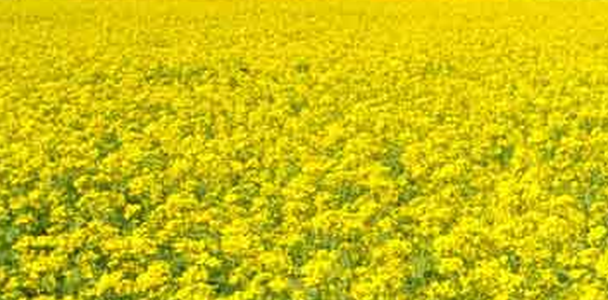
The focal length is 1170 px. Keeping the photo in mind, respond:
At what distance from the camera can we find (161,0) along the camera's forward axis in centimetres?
4402

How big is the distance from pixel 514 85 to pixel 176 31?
42.6 feet

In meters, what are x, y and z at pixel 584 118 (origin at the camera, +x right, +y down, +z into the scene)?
(3.34, -0.38, 13.89)

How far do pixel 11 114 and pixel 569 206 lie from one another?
7651mm

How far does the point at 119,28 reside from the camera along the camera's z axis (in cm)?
2945

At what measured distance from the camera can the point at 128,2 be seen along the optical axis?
141 ft

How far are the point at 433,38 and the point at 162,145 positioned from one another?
46.5 ft

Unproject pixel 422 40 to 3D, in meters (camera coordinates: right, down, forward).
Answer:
(2.54, -2.33, 25.14)

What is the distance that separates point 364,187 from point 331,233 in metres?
1.90

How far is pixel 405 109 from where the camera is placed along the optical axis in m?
14.3

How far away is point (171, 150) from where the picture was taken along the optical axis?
11731 millimetres

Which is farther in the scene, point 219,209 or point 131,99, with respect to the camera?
point 131,99

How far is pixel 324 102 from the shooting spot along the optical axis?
15174 millimetres

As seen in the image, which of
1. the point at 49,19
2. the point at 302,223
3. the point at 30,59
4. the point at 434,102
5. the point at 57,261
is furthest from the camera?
the point at 49,19

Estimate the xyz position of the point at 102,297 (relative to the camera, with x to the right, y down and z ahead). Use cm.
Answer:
(-129, 94, 747)

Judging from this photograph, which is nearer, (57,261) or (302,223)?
(57,261)

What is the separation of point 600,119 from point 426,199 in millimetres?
5038

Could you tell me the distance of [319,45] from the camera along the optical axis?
78.1ft

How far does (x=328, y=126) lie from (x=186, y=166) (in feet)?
8.98

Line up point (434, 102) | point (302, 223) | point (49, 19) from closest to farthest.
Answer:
point (302, 223)
point (434, 102)
point (49, 19)

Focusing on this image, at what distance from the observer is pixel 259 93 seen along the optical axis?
54.9 ft

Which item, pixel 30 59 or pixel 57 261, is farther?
pixel 30 59

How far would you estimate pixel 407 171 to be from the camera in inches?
427
